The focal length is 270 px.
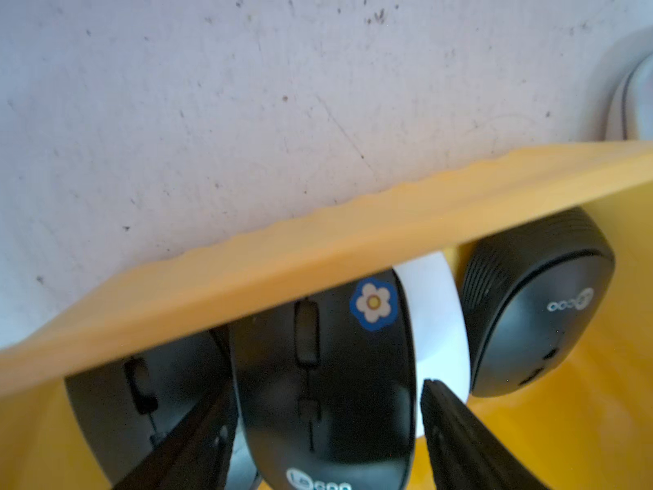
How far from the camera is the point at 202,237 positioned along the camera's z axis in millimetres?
104

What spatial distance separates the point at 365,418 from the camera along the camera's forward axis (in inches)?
3.19

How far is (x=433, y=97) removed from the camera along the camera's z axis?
3.98 inches

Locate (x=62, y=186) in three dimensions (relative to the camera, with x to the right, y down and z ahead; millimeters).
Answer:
(-86, -18, 90)

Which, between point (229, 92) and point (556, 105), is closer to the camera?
point (229, 92)

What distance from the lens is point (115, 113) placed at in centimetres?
8.5

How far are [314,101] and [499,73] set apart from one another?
71mm

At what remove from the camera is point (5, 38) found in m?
0.075

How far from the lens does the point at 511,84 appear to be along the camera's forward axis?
0.104m

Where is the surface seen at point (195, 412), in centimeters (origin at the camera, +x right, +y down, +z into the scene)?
(-3.7, 4.4, 7.9)

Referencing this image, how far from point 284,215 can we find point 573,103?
126 millimetres

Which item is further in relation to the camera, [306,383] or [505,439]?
[505,439]

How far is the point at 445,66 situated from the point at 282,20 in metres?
0.059

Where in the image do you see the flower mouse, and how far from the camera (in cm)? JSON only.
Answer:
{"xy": [323, 415], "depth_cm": 8.2}

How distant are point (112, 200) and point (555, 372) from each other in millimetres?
220

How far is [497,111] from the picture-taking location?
0.107 metres

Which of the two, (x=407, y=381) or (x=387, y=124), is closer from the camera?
(x=407, y=381)

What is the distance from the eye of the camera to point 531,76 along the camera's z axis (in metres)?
0.105
